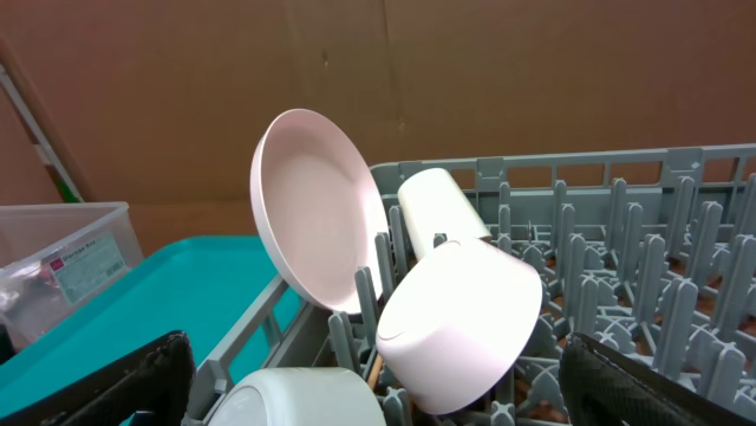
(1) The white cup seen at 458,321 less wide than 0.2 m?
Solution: yep
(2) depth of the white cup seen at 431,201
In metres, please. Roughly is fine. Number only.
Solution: 0.36
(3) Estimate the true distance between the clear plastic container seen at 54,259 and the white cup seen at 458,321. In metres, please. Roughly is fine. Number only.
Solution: 0.45
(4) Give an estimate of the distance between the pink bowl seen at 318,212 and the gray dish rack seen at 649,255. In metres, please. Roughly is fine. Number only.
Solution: 0.27
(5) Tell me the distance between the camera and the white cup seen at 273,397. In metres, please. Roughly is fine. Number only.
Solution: 0.17
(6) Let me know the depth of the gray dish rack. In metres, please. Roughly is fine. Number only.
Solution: 0.27
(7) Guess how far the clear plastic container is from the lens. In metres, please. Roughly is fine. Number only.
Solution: 0.42
